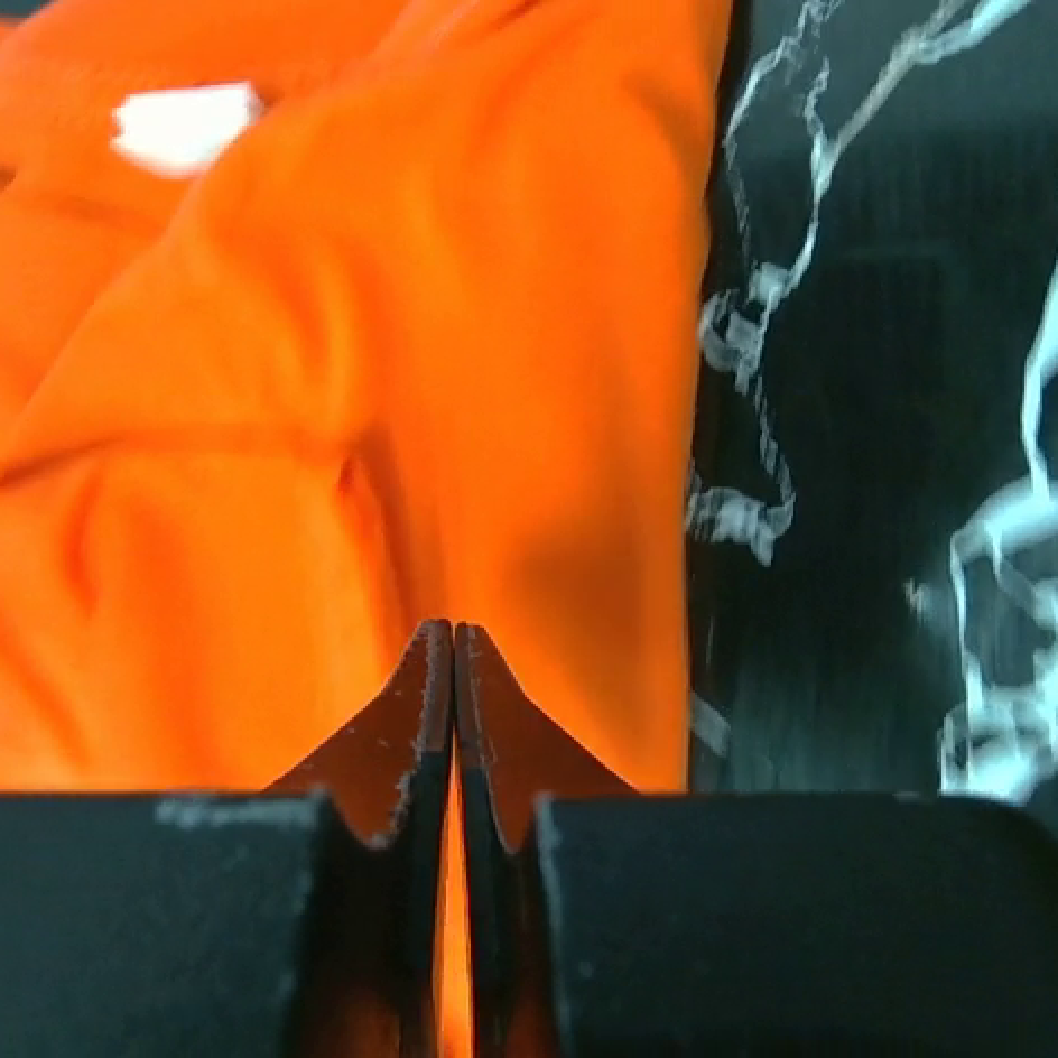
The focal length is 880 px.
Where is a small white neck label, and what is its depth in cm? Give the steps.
Pixel: (184, 126)
Edges: (183, 90), (192, 172)
Span in pixels = √((192 − 183)² + (172 − 90)²) = 82 px
Physical span ≈ 1.5 cm
Depth = focal length × physical span / span in pixels = 880 × 1.5 / 82 = 16.1 cm
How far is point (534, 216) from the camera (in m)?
0.144
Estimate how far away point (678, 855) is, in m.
0.033
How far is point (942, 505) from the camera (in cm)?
13.6
